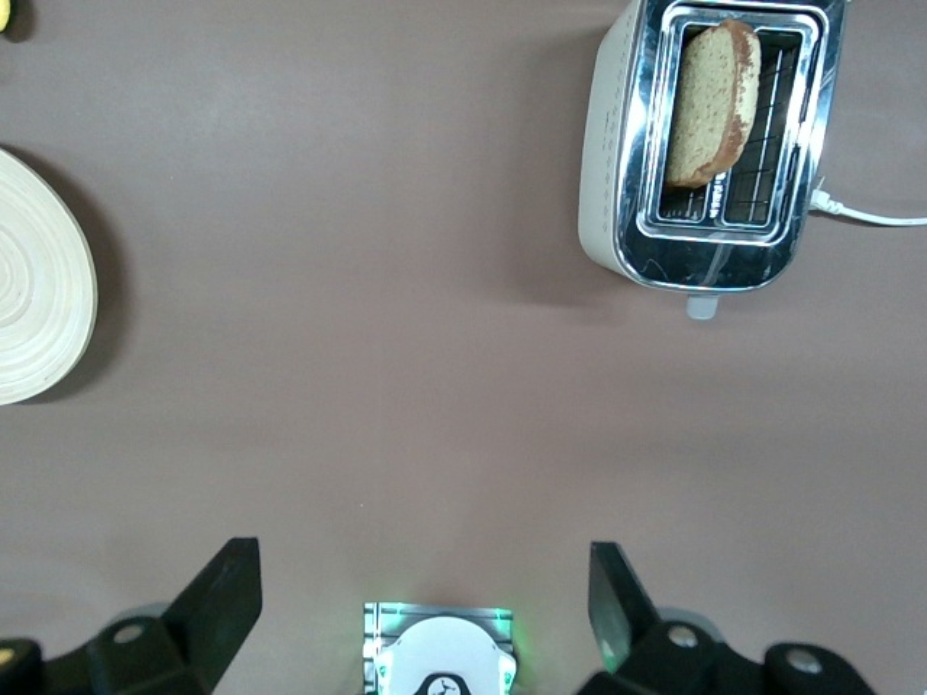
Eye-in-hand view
the bread at 719,65 left or right of hand = right
the toaster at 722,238 along-axis offset from fingertips = 289 mm
the toaster offset from gripper (L/R) = right 214 mm
the bread at 719,65 range from camera = 389 mm
Up or down in image to aim the fingers at the toaster = up
the bread at 719,65 up/down from approach axis (gripper frame) = up 231 mm
